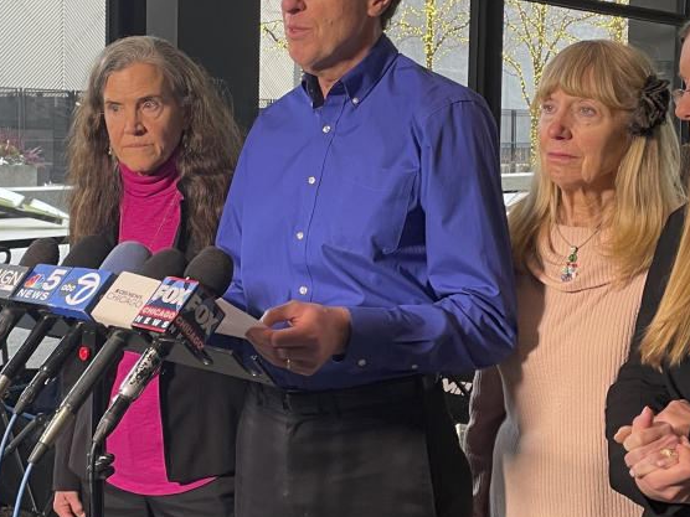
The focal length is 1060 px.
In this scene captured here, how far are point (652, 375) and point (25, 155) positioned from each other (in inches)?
132

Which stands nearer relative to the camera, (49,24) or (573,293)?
(573,293)

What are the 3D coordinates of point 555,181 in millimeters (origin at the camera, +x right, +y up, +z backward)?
(361, 132, -1805)

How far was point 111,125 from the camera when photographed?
208 cm

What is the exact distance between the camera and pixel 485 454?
184cm

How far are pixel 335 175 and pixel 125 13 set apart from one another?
2883 mm

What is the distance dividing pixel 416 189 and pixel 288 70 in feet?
11.2

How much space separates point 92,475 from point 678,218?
0.85 m

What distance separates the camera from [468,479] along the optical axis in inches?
67.7

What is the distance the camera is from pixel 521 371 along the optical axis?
1689mm

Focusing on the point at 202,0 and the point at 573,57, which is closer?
the point at 573,57

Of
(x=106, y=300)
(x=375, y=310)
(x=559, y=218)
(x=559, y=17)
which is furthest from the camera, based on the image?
(x=559, y=17)

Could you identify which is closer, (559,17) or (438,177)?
(438,177)

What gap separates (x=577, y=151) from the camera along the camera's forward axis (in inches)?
69.7

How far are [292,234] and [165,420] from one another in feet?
1.41

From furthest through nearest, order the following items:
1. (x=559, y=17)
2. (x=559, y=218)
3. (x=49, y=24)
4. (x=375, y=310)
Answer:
(x=559, y=17), (x=49, y=24), (x=559, y=218), (x=375, y=310)

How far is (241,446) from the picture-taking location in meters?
1.74

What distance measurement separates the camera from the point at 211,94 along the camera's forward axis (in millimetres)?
2165

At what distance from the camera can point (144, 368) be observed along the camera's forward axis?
1172 millimetres

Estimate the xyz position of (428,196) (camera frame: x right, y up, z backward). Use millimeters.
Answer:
(126, 93, -1591)

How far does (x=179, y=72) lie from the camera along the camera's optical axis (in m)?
2.11

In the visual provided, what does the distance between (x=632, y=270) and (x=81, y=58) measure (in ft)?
10.1

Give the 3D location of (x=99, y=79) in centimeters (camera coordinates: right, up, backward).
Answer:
(-48, 35, -214)
